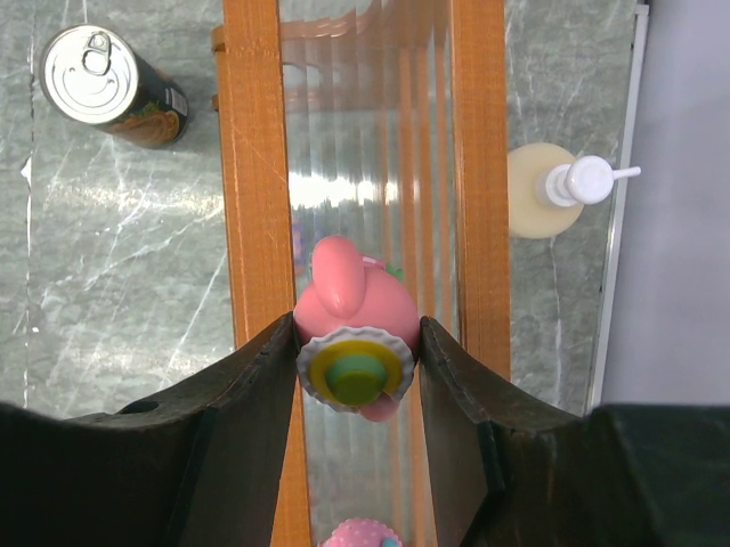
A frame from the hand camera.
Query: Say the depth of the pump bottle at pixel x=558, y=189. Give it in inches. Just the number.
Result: 12.2
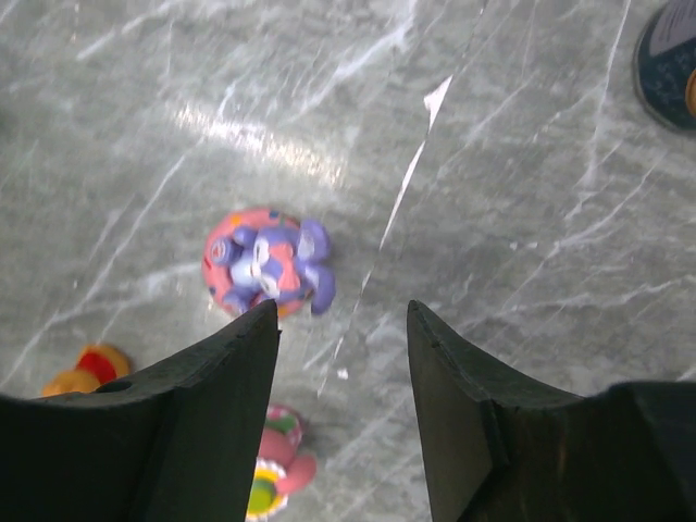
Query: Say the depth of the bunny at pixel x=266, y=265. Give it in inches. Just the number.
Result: 7.7
